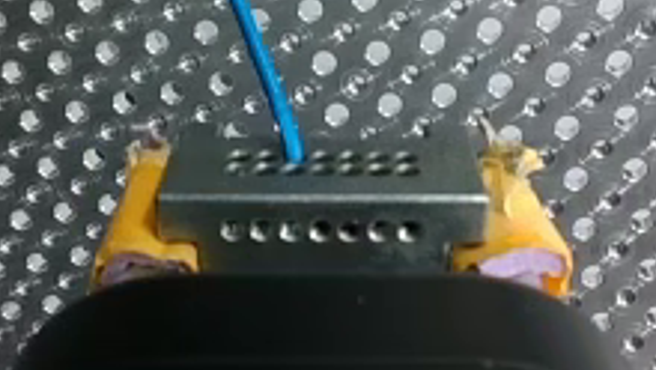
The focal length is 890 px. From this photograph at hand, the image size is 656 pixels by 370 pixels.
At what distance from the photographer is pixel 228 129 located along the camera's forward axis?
13.35 inches

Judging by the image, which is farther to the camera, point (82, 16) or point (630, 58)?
point (82, 16)

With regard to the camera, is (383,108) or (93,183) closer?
(383,108)

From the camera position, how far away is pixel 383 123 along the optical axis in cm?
33.0

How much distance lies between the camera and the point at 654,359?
34.9 cm

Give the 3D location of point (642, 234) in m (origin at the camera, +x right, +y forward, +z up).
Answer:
(0.115, 0.329, -0.018)

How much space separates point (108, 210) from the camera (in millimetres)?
362

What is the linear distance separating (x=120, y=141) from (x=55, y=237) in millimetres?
54

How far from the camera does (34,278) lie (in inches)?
15.00

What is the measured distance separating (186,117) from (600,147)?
154mm

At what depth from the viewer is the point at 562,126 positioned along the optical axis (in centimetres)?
31.8

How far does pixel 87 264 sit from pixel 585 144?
20.5cm

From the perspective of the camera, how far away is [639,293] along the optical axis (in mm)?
339

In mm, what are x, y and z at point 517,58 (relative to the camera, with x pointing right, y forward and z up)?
(66, 311, 44)

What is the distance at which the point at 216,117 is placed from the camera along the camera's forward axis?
0.34 metres

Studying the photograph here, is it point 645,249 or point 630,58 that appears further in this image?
point 645,249

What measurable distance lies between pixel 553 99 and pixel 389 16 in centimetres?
6.5
